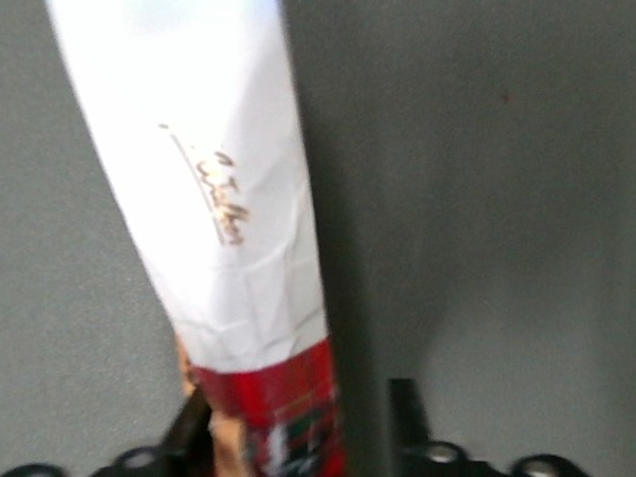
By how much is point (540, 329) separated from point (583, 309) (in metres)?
0.016

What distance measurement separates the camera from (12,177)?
0.179m

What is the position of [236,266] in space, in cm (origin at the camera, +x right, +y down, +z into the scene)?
(-1.6, 0.6, 11.3)

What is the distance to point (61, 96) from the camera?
0.177m

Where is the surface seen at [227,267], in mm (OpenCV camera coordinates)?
(-18, 6, 113)

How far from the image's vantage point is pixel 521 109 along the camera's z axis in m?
0.177

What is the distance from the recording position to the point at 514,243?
0.596ft

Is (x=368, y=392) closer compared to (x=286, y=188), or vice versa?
(x=286, y=188)

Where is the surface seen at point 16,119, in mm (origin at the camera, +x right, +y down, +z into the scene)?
(-95, -37, 177)

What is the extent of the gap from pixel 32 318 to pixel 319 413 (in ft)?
0.352

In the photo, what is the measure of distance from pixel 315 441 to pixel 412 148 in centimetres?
9.4

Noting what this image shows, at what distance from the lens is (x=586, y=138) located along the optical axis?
0.178 meters

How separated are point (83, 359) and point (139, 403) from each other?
23mm

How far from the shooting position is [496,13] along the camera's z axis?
6.81 inches

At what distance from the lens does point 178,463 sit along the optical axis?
0.121 metres

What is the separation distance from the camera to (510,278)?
0.600 ft

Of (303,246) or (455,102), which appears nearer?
(303,246)

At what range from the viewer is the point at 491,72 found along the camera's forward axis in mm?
175

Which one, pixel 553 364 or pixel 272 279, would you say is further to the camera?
pixel 553 364

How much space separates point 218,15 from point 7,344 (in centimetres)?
14.2

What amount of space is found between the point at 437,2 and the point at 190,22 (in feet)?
0.342
